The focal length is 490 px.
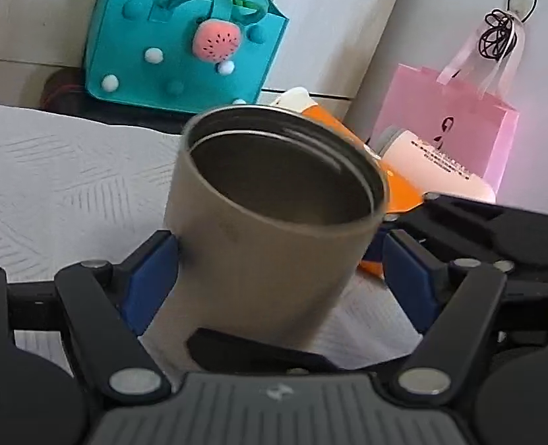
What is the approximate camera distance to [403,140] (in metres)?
0.41

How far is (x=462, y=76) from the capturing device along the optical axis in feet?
3.02

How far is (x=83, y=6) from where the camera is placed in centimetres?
75.9

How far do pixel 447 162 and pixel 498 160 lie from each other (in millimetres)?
521

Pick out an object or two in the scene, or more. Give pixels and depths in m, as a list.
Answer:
- tan metal cup (264,232): 0.138 m
- teal bag (185,41): 0.690 m
- white table (20,179): 0.270 m

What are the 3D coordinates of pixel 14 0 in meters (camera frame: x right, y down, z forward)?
(-0.448, -0.356, 0.688)

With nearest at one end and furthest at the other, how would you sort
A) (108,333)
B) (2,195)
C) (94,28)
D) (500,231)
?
(108,333) < (500,231) < (2,195) < (94,28)

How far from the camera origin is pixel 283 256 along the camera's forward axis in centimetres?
14.3

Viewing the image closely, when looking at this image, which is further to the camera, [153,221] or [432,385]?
[153,221]

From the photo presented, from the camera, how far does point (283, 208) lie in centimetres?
19.4

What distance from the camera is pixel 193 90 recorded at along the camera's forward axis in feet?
2.51

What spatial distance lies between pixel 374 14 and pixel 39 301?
1.17 m

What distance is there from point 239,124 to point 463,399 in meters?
0.14

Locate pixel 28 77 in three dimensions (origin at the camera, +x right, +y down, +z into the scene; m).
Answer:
(-0.450, -0.247, 0.789)

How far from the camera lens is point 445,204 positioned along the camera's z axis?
0.22 metres

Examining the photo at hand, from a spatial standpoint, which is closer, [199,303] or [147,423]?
[147,423]

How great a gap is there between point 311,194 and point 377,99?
1081 mm

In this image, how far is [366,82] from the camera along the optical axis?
4.041 ft
